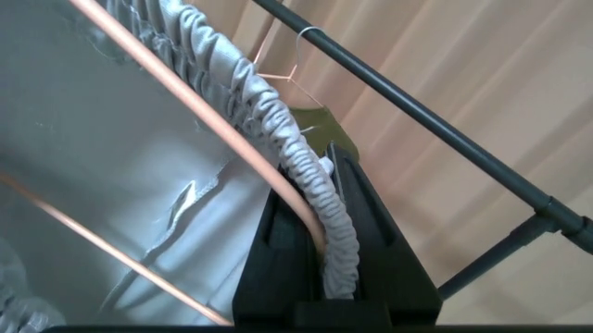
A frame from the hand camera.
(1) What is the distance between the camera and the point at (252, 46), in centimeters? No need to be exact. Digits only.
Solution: 72
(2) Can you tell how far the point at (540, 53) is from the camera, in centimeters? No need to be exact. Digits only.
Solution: 48
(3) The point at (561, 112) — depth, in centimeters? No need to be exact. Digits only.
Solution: 51
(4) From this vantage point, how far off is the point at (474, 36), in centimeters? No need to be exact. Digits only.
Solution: 50
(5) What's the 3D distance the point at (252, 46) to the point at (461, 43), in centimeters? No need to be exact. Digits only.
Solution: 45
